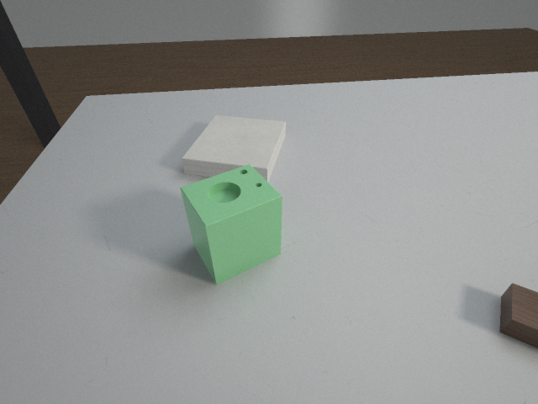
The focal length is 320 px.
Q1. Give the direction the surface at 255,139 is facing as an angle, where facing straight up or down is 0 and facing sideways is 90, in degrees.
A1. 0

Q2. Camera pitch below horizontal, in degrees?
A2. 40

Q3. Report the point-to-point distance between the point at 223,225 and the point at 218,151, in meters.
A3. 0.193

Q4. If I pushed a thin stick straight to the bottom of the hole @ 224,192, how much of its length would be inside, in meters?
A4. 0.010

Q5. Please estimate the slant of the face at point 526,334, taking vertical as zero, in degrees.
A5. 0

